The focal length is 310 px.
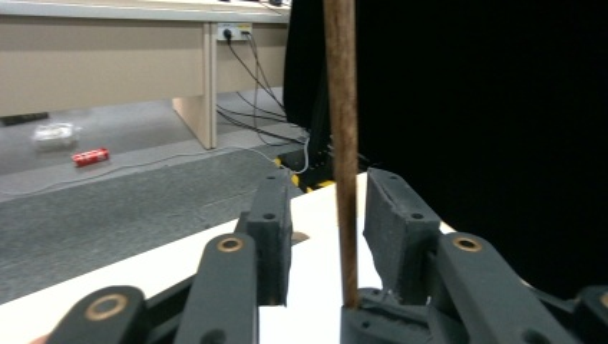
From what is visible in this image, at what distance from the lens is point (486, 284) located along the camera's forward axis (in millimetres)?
61

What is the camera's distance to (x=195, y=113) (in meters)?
1.76

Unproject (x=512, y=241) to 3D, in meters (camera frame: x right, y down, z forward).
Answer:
(0.696, 0.228, 1.023)

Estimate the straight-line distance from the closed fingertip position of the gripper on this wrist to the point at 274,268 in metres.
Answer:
0.04

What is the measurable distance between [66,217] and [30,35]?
26.29 inches

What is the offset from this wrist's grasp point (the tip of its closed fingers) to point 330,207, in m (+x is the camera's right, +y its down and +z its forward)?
(0.036, 0.050, 0.403)

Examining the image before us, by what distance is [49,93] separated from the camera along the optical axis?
3.881 ft

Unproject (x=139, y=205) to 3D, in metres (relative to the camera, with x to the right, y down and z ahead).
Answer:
(-0.705, 0.142, 1.336)

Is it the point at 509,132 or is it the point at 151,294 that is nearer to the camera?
the point at 151,294

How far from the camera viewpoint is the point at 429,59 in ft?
3.62

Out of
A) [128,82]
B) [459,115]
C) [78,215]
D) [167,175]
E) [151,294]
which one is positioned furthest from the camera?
[167,175]

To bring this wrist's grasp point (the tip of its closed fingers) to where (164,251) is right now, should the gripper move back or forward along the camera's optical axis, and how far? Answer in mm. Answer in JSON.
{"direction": "forward", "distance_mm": 285}

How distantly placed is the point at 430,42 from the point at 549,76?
384mm

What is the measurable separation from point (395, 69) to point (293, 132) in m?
0.96

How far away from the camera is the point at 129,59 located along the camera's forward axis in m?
1.28

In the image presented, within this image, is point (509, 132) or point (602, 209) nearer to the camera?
point (602, 209)

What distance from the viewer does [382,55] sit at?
1251 mm

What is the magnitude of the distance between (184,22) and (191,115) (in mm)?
617

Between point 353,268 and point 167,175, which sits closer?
point 353,268

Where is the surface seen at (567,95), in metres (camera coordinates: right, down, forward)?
(0.702, -0.206, 0.819)

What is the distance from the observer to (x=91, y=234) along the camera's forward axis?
3.855 ft

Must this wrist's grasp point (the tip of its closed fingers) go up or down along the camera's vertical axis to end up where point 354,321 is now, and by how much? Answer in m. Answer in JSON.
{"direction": "down", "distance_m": 0.052}

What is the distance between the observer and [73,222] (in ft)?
3.96

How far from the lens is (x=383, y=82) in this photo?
128.2 cm

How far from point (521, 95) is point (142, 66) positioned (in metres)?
1.41

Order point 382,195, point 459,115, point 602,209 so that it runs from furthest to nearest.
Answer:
point 459,115
point 602,209
point 382,195

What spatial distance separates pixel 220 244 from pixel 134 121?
211.8 centimetres
